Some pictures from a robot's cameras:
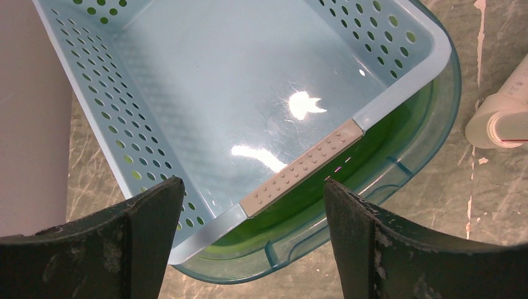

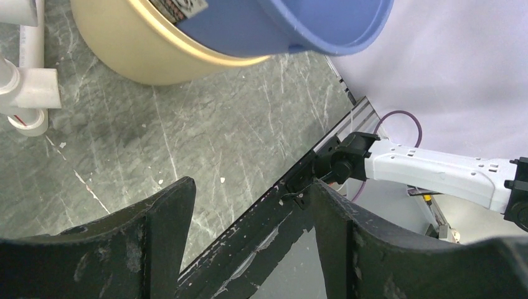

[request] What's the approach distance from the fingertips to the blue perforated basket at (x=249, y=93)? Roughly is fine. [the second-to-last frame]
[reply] ~5 inches.
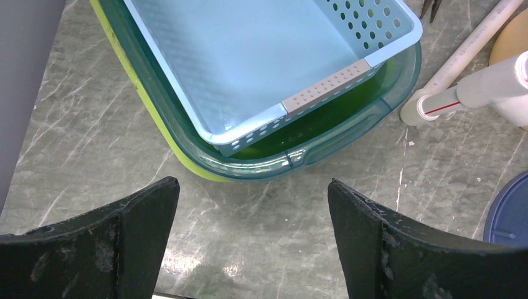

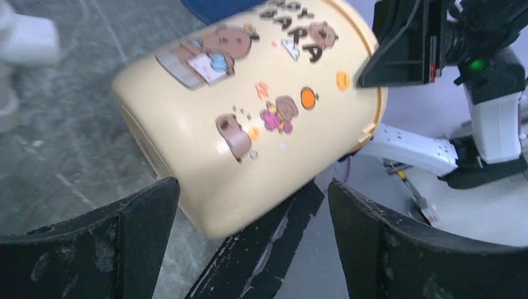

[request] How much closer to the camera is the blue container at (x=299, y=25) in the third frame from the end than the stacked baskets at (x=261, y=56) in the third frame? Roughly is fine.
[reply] 6 inches.
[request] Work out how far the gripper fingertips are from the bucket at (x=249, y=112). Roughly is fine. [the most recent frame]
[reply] ~4 inches.
